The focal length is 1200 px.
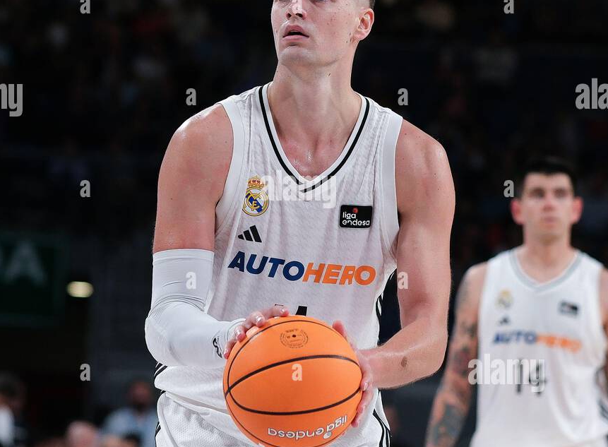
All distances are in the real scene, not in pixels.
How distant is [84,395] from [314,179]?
800cm

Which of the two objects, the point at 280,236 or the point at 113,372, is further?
the point at 113,372

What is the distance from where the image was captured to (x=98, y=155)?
11092 millimetres

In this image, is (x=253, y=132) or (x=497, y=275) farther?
(x=497, y=275)

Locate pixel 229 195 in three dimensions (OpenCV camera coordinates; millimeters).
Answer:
(-239, -88, 3829)

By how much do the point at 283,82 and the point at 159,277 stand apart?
0.78m

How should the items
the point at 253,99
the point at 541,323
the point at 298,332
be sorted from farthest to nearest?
the point at 541,323 > the point at 253,99 > the point at 298,332

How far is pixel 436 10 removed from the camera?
46.2 ft

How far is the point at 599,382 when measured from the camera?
6403 mm

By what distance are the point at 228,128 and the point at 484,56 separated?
996 centimetres

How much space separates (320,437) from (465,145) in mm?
8838

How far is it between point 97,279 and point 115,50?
3001mm

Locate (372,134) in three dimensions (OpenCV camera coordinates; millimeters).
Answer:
(226, -293, 3962)

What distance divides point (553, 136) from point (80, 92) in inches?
194

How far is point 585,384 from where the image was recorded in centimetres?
632

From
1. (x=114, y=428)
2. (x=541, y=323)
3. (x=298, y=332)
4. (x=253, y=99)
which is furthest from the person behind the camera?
(x=114, y=428)

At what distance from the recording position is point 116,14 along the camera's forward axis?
13.3 metres

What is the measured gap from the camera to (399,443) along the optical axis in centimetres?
967

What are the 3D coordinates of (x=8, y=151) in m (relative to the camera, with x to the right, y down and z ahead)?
(-2.68, -0.65, 10.88)

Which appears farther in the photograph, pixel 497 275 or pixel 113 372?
pixel 113 372

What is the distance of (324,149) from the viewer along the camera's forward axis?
3.97 metres

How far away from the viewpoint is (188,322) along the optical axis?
3.55 m

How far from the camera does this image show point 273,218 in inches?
151
